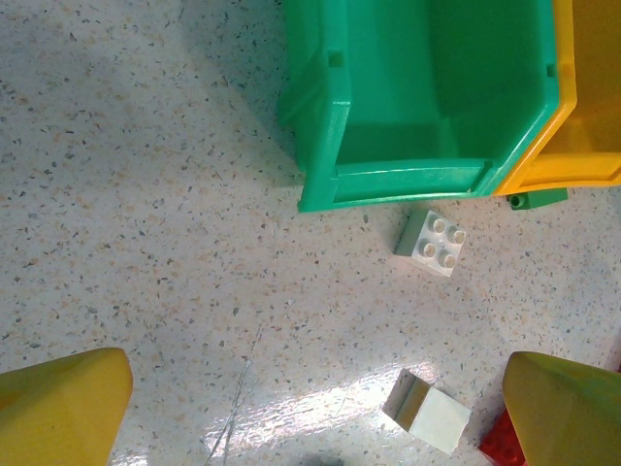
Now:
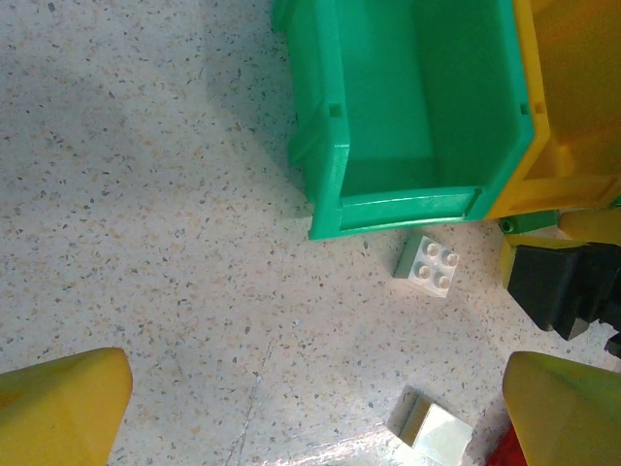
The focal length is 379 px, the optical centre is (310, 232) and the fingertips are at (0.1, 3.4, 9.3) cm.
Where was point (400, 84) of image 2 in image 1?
[404, 38]
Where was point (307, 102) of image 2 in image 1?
[301, 51]
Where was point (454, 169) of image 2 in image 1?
[462, 138]
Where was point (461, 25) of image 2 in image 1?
out of view
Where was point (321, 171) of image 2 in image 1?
[316, 132]
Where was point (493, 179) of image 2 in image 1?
[506, 151]
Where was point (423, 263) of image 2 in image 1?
[428, 240]
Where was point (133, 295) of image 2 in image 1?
[106, 273]
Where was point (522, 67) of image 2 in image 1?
[552, 20]
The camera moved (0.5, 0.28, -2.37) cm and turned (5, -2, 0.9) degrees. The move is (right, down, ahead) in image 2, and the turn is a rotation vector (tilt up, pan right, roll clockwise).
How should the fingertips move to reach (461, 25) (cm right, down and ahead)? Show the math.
Match in image 1: out of view, so can't triangulate
Estimated depth ≈ 23.5 cm
Right of the camera ≈ 9.5 cm
Down from the camera ≈ -13.0 cm
From the fingertips = (right, down, depth) - fingertips = (9.5, -13.0, 23.5) - (0.1, 3.4, 9.3) = (9.4, -16.4, 14.2) cm
Between the fingers? no
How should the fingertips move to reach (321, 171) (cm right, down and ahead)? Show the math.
Match in image 1: (316, 132)
Lens distortion: small
Corrected for the turn = (316, 132) rotated by (-5, 2, -0.9) degrees = (328, 166)
Shift in x = 328 - 321 = 7 px, too small to triangulate
Estimated depth ≈ 19.2 cm
Right of the camera = (x - centre x) × depth / focal length = (321 - 310) × 19.2 / 379 = 0.6 cm
Down from the camera = (y - centre y) × depth / focal length = (171 - 232) × 19.2 / 379 = -3.1 cm
From the fingertips = (right, down, depth) - fingertips = (0.6, -3.1, 19.2) - (0.1, 3.4, 9.3) = (0.5, -6.5, 9.9) cm
Between the fingers? no
